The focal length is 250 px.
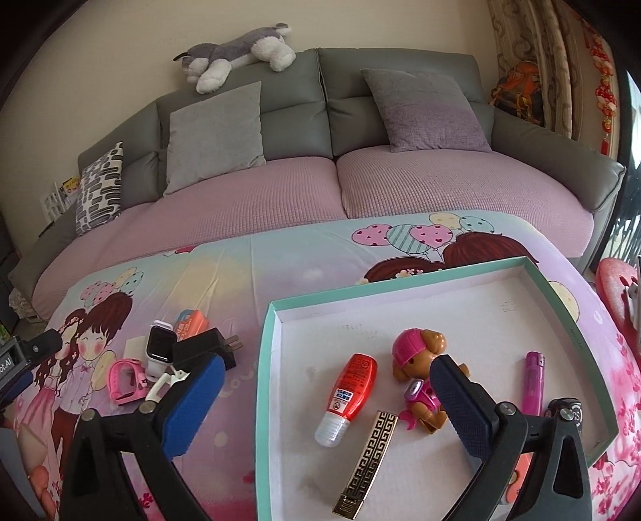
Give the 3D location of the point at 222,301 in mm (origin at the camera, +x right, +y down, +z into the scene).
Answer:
(-126, 22, 286)

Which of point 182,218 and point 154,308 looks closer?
point 154,308

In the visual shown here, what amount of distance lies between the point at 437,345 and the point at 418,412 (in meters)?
0.05

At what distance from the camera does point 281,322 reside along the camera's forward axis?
24.5 cm

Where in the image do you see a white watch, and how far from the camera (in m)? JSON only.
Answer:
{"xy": [158, 349], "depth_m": 0.197}

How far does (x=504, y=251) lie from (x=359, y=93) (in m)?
0.87

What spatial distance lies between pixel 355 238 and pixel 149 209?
2.542ft

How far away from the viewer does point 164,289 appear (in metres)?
0.32

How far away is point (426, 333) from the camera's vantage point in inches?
6.55

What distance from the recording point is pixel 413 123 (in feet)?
2.09

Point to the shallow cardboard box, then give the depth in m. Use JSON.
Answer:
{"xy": [267, 361], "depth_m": 0.193}

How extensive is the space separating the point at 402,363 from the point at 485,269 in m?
0.15

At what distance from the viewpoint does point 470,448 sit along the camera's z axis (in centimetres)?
6.0

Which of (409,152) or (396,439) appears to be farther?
(409,152)

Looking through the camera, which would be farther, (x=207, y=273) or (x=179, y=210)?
(x=179, y=210)

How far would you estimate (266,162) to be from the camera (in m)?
0.81

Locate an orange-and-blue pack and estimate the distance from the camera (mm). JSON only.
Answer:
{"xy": [192, 323], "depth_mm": 243}

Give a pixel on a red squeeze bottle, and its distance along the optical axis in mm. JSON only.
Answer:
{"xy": [351, 391], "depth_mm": 164}

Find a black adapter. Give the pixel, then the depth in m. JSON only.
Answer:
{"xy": [206, 347], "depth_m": 0.197}

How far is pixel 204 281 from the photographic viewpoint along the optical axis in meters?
0.32

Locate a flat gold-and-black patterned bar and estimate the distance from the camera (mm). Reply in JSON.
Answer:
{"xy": [367, 457], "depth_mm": 128}

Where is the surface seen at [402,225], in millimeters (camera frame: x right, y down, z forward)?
(116, -88, 351)

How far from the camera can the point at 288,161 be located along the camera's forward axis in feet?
2.54
